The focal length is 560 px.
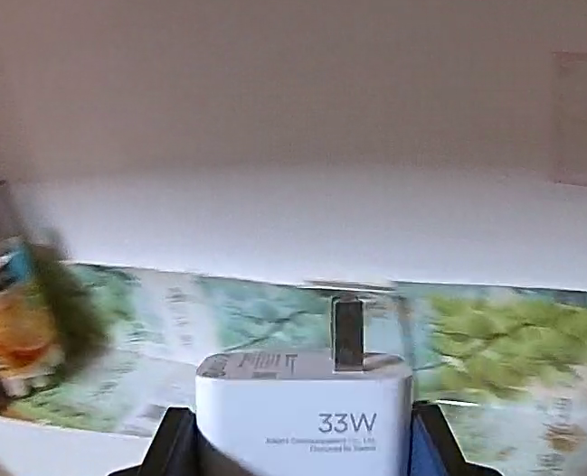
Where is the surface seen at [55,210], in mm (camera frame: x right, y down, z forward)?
(-225, -29, 496)

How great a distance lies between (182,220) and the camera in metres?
0.430

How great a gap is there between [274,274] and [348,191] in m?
0.095

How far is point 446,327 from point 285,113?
0.181 metres

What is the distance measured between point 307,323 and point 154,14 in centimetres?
25.3

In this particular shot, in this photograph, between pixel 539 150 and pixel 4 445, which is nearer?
pixel 539 150

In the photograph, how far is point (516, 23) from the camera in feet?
0.864

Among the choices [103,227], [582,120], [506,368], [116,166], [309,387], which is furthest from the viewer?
[103,227]

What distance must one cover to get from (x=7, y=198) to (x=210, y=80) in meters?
0.294

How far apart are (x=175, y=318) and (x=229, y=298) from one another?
75 millimetres

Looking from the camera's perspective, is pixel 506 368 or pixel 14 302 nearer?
pixel 506 368

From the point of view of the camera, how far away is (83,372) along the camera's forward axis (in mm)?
531

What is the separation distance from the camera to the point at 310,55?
32.4 centimetres

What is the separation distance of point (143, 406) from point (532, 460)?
1.077ft

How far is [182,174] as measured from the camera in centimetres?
41.0

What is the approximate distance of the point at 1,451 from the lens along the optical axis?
1.159ft

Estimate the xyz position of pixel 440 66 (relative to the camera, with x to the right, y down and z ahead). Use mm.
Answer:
(81, -96, 293)

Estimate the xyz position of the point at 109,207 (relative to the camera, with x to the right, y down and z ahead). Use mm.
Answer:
(-157, -28, 462)

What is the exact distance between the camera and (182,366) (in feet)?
1.675

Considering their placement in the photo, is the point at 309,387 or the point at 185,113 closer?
the point at 309,387

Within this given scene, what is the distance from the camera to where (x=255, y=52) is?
33.8 cm

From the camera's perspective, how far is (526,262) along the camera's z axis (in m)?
0.324

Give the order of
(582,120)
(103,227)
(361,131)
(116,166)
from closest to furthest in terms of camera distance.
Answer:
(582,120) < (361,131) < (116,166) < (103,227)
